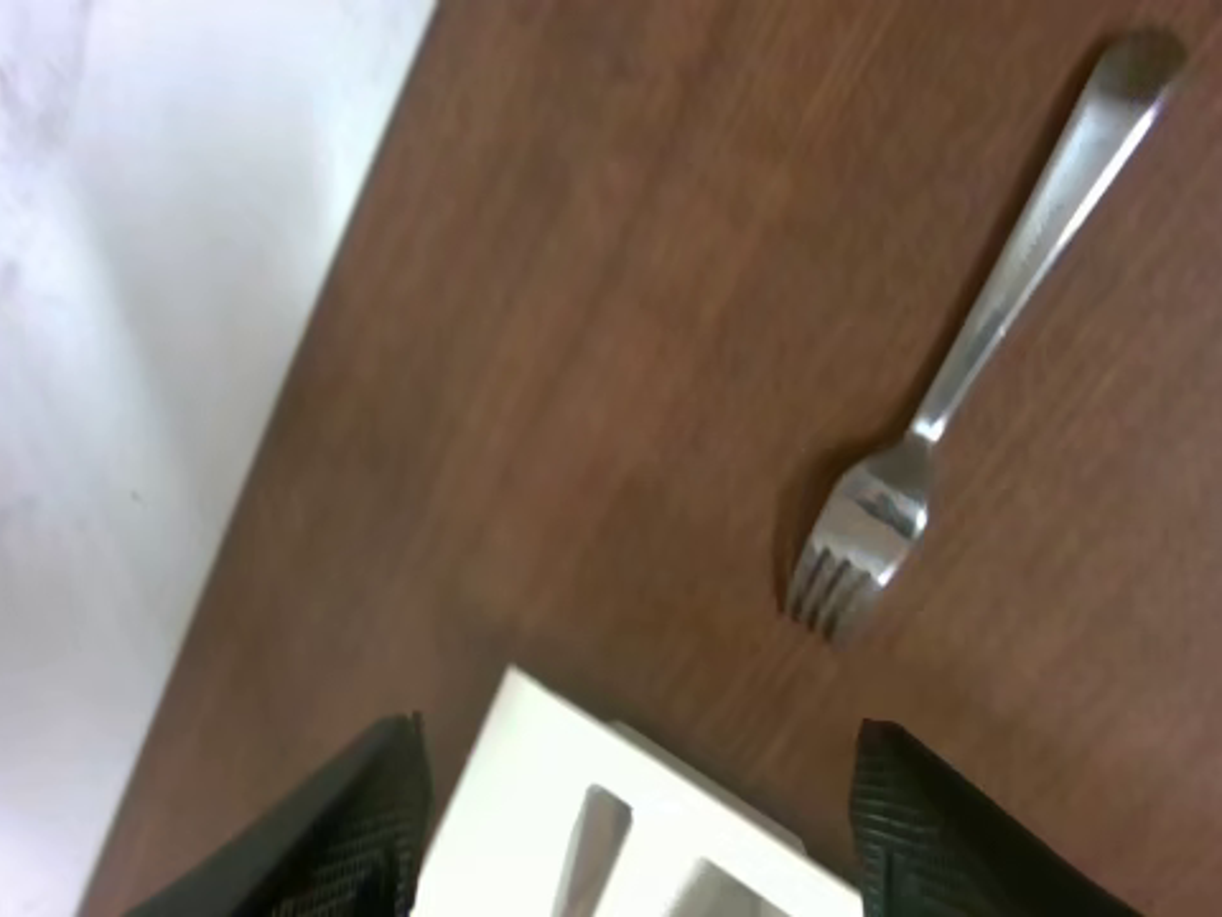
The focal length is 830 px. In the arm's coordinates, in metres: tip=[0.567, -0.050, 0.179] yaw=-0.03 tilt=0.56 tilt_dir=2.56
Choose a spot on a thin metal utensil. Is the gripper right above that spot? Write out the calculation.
Thin metal utensil: pixel (874, 518)
Spot straight below the gripper: (905, 499)
Error right in the picture ≈ -0.009 m
Error up in the picture ≈ -0.006 m
Picture right, in the arm's axes = (cos(yaw), sin(yaw)) = (cos(-0.03), sin(-0.03)) = (1.000, -0.030)
Picture up, in the arm's axes = (-sin(yaw), cos(yaw)) = (0.030, 1.000)
Move = error right × picture right + error up × picture up = -0.009 × (1.000, -0.030) + (-0.006) × (0.030, 1.000) = (-0.009, -0.006) m
Goal = tip + move = (0.567, -0.050) + (-0.009, -0.006) = (0.558, -0.056) m
Length of the move = √((-0.009)² + (-0.006)²) = 0.011 m
Lined up (within 0.02 m)? 0.011 < 0.02, so yes
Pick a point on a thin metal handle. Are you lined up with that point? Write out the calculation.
Thin metal handle: pixel (1139, 64)
Spot straight below the gripper: (905, 499)
Error right in the picture ≈ 0.051 m
Error up in the picture ≈ 0.118 m
Picture right, in the arm's axes = (cos(yaw), sin(yaw)) = (cos(-0.03), sin(-0.03)) = (1.000, -0.030)
Picture up, in the arm's axes = (-sin(yaw), cos(yaw)) = (0.030, 1.000)
Move = error right × picture right + error up × picture up = 0.051 × (1.000, -0.030) + 0.118 × (0.030, 1.000) = (0.055, 0.116) m
Goal = tip + move = (0.567, -0.050) + (0.055, 0.116) = (0.622, 0.066) m
Length of the move = √(0.055² + 0.116²) = 0.128 m
Lined up (within 0.02 m)? 0.128 ≥ 0.02, so no
